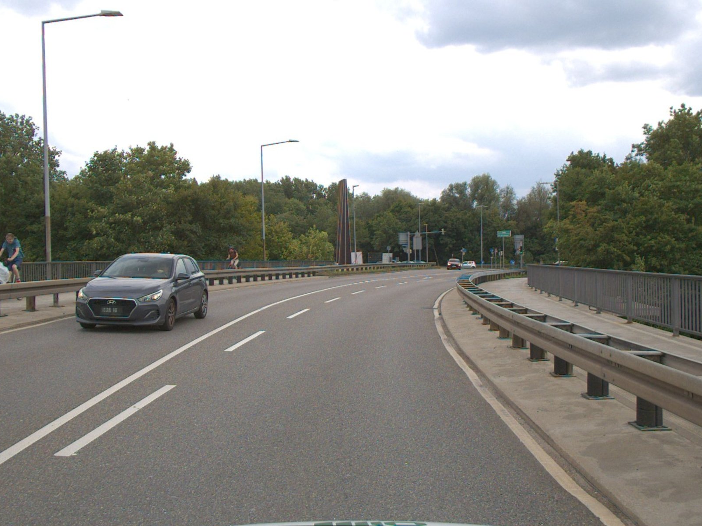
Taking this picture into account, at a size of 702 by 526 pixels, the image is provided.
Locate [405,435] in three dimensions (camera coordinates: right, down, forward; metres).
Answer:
(0.47, 1.41, 6.08)

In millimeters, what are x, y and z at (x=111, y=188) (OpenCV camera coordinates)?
(-15736, -4676, 46102)

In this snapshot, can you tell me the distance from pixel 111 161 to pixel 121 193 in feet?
18.4

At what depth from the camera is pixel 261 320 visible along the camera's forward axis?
1585cm

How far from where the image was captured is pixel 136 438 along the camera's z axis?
5.77m

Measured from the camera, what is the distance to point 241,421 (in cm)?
647

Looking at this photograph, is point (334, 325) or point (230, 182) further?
point (230, 182)

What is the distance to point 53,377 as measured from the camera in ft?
27.6

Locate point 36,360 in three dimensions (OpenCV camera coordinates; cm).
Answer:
(-428, 126, 954)

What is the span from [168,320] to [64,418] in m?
7.95

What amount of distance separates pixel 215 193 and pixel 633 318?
37.6m

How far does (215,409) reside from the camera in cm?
692

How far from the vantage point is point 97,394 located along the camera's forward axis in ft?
24.1

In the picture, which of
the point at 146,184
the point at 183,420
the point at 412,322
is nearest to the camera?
the point at 183,420

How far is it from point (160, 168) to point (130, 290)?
3635 cm

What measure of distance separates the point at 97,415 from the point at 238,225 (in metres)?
41.4

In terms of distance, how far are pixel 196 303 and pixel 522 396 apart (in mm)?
9503

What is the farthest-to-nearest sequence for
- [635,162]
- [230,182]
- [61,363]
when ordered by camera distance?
[635,162], [230,182], [61,363]

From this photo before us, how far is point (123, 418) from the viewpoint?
251 inches

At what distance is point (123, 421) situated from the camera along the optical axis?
6240 millimetres

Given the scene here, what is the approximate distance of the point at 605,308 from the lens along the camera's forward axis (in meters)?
16.3

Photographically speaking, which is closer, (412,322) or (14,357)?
(14,357)
